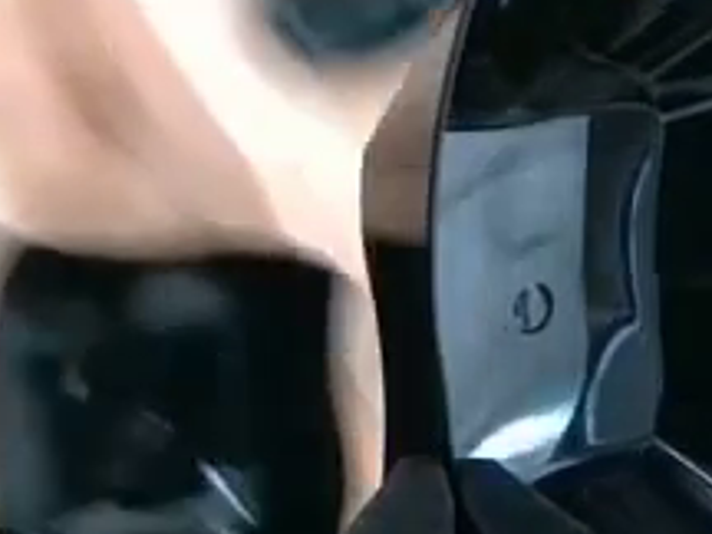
> Estimate depth: the glossy black square mini plate located at (690, 278).
Around 0.166 m.
> Taking depth into account, what's the distance between pixel (562, 400) and the glossy black square mini plate located at (690, 278)?
About 0.029 m apart.
> If you measured from the camera, how much farther would pixel (199, 426) be than pixel (647, 433)?
It's 0.110 m deeper.
> Hey, which is nearer the camera, pixel (21, 423) or pixel (509, 156)?
The nearer one is pixel (509, 156).
> Please tell me the depth of pixel (581, 258) as seen from the camera.
It's roughly 0.159 m from the lens.
> distance from camera to pixel (562, 400)?
Looks like 0.157 m.
